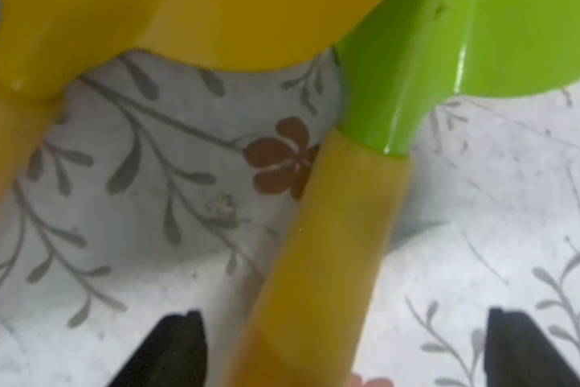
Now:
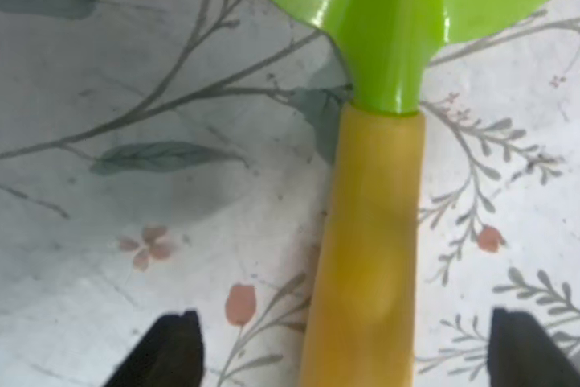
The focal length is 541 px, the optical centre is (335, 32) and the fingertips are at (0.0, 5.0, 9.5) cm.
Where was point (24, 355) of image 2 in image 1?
[468, 233]
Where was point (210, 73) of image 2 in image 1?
out of view
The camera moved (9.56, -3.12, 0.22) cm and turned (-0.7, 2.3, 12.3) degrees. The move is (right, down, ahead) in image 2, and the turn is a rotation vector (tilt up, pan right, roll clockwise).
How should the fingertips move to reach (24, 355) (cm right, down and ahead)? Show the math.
Same point in image 1: (468, 233)
Lens distortion: small
Corrected for the turn = (468, 233) rotated by (0.7, -2.3, -12.3) degrees = (483, 193)
Parallax in x = 483 - 24 = 459 px
Pixels from centre = 483 - 335 = 148 px
Depth = (focal length * move right - pixels from centre * move ahead) / parallax = (541 * 9.56 - 148 * 0.22) / 459 = (5171.96 - 32.56) / 459 = 5139.4 / 459 = 11.2 cm
Right of the camera ≈ -6.5 cm
Down from the camera ≈ 6.3 cm
Offset = (right, down, depth) - fingertips = (-6.5, 6.3, 11.2) - (0.0, 5.0, 9.5) = (-6.5, 1.3, 1.7) cm
If I closed now, would that point be between the fingertips? no
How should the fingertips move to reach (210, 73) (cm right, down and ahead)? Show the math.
Same point in image 1: out of view, so can't triangulate
Estimated depth ≈ 10.4 cm
Right of the camera = (x - centre x) * depth / focal length = (210 - 335) * 10.4 / 541 = -2.4 cm
Down from the camera = (y - centre y) * depth / focal length = (73 - 32) * 10.4 / 541 = 0.8 cm
Offset = (right, down, depth) - fingertips = (-2.4, 0.8, 10.4) - (0.0, 5.0, 9.5) = (-2.4, -4.2, 0.9) cm
If I closed now, would that point be between the fingertips? no
